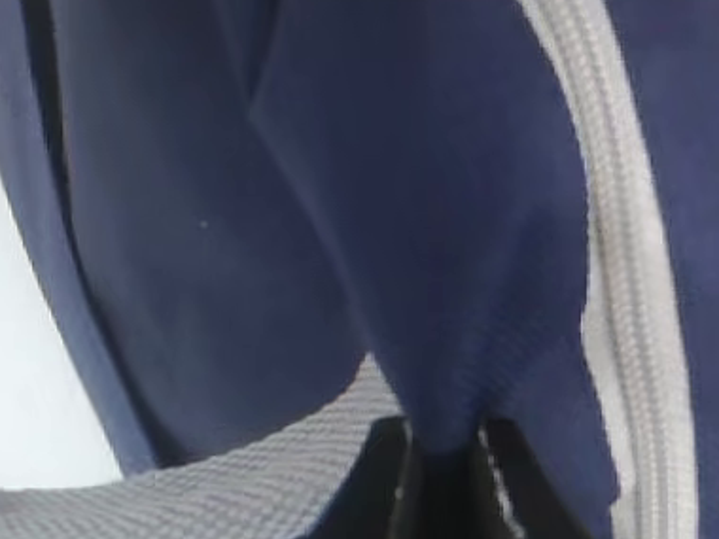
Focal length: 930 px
What depth does the camera see pixel (375, 454) at? -> Around 106 mm
Judging from the image, how far is pixel (375, 454) from pixel (61, 390)? -> Around 270 mm
Check: pixel (540, 365) nearer than 80 mm to camera? -> No
